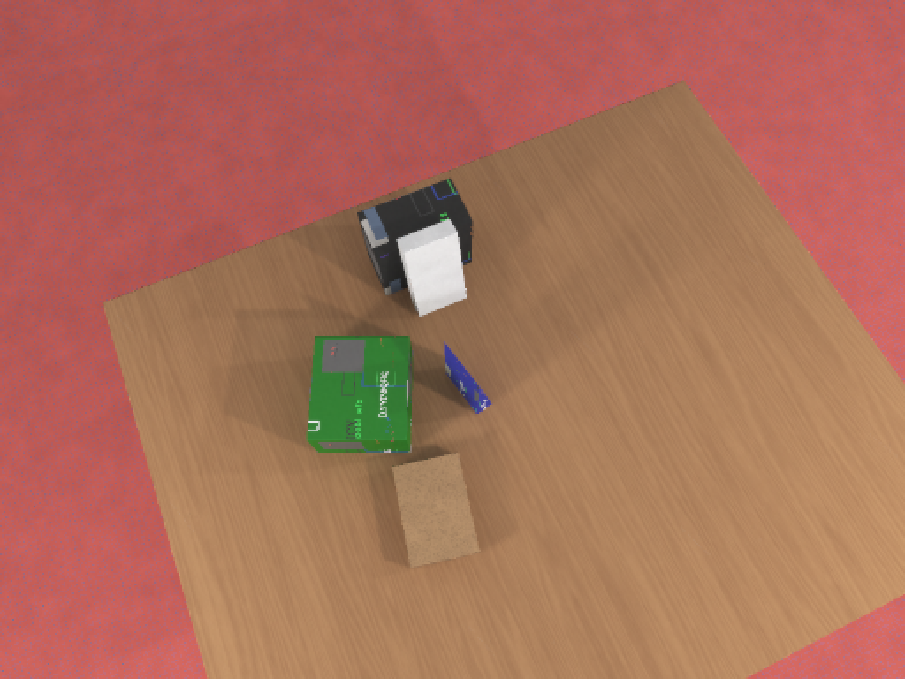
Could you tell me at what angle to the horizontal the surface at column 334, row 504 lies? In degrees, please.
0

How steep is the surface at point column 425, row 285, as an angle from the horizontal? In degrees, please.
77

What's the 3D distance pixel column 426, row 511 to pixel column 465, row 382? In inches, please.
5.9

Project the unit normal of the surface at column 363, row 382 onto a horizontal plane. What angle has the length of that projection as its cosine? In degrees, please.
90

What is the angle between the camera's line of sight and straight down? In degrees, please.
21

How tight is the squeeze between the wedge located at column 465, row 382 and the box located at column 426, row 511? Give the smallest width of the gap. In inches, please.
2.2

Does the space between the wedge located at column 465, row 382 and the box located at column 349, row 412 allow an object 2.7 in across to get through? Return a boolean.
false

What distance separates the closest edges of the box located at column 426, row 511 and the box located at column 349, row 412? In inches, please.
0.6

